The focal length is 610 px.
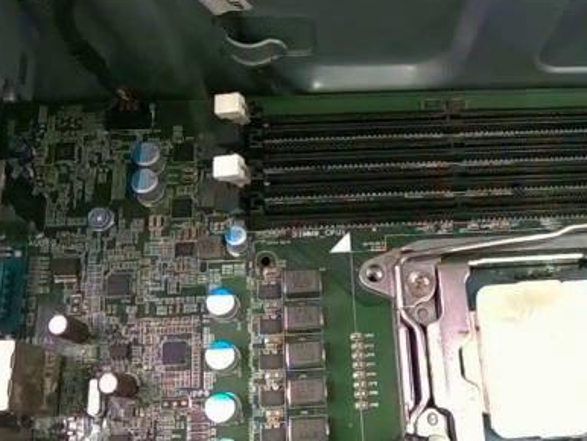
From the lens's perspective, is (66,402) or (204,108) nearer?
(66,402)

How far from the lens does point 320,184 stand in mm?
188

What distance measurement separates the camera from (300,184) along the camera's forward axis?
188 mm

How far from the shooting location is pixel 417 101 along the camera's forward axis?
0.200 meters

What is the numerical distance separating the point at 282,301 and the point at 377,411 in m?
0.042

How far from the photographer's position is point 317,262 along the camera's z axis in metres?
0.183

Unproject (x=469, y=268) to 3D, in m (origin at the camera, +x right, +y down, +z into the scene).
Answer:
(0.053, 0.014, 0.177)

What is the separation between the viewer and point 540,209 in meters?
0.184

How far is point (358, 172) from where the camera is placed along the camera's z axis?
190 mm

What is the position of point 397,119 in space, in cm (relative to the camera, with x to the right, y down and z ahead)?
(3.4, -3.3, 19.6)

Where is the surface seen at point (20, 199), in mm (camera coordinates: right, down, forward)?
(-77, -6, 179)

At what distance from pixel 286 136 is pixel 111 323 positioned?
77 mm

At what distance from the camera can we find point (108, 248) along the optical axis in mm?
188

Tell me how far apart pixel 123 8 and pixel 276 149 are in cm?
5.8

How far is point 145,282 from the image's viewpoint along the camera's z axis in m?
0.184

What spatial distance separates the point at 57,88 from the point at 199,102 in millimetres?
44

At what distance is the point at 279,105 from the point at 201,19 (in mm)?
41

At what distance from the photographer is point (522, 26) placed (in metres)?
0.175

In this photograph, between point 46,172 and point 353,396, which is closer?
point 353,396

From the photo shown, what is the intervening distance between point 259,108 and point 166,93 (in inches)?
1.41
